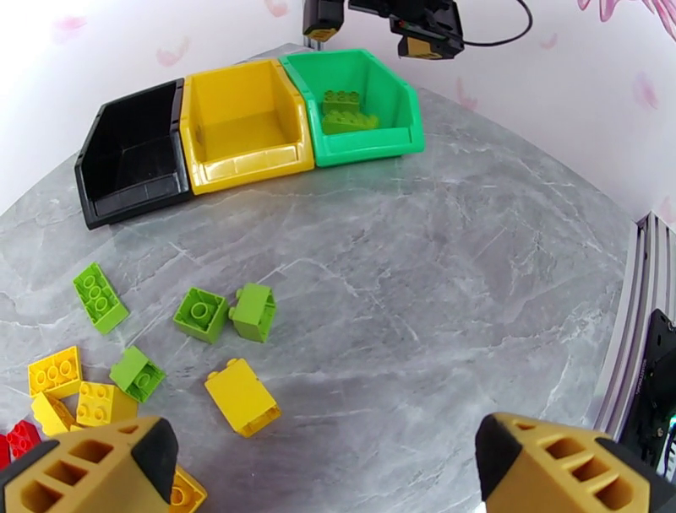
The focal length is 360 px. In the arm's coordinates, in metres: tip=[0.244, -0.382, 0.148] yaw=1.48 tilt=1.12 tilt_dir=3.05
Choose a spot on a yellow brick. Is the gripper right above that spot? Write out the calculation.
Yellow brick: at (242, 396)
Where the gripper would land: (330, 468)
Offset right in the picture: about -0.054 m
Offset up in the picture: about 0.041 m
Picture right, in the arm's axes = (cos(yaw), sin(yaw)) = (cos(1.48), sin(1.48)) = (0.091, 0.996)
Picture up, in the arm's axes = (-sin(yaw), cos(yaw)) = (-0.996, 0.091)
Move = offset right * picture right + offset up * picture up = -0.054 * (0.091, 0.996) + 0.041 * (-0.996, 0.091) = (-0.046, -0.050) m
Goal = tip + move = (0.244, -0.382) + (-0.046, -0.050) = (0.198, -0.432) m
Distance to move = sqrt((-0.046)^2 + (-0.050)^2) = 0.068 m
Lined up (within 0.02 m)? 0.068 >= 0.02, so no
